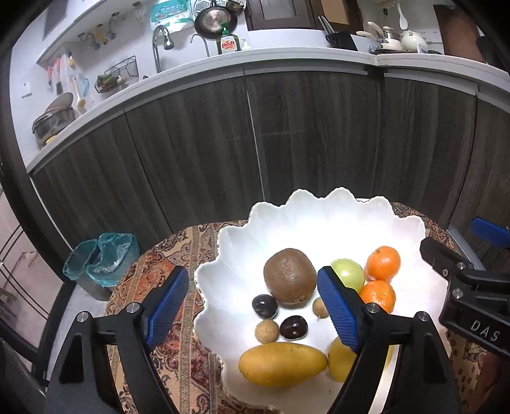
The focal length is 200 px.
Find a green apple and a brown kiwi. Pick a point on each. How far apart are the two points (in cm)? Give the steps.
Green apple: at (351, 274), depth ≈ 17.3 cm
Brown kiwi: at (289, 275), depth ≈ 18.6 cm
Gap in the image plane ≈ 6.2 cm
Depth gap = 18.6 - 17.3 = 1.3 cm
Distance = sqrt(gap in the image plane^2 + depth gap^2) = sqrt(6.2^2 + 1.3^2) = 6.3 cm
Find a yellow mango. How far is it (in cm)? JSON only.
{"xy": [282, 364], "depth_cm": 11.7}
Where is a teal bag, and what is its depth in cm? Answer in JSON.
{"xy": [102, 258], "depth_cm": 69.0}
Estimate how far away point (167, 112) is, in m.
0.494
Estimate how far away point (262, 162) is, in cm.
61.6
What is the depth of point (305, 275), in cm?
18.6
